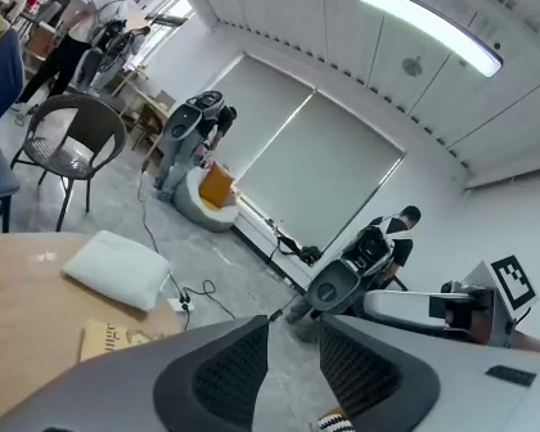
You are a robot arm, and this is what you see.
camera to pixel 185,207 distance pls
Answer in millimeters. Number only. 2139
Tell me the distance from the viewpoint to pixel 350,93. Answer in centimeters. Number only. 252.5
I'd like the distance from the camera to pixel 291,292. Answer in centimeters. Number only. 237.0
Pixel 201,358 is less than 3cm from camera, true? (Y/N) N
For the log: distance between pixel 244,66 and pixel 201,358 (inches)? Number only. 171.8
